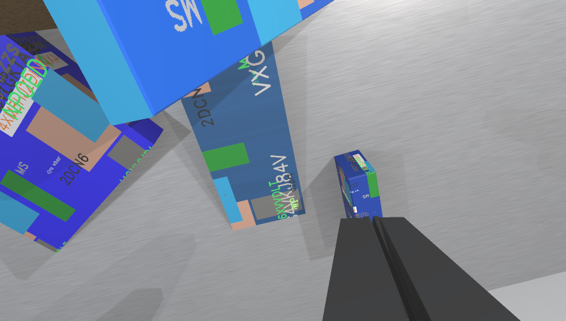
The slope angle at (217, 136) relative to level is 13°.
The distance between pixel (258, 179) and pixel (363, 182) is 2.8 inches.
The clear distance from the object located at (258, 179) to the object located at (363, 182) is 1.1 inches.
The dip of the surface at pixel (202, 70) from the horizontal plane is 65°.
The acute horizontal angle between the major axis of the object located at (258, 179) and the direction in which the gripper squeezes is 79°.
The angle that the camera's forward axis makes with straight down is 24°.
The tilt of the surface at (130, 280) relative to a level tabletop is 0°.
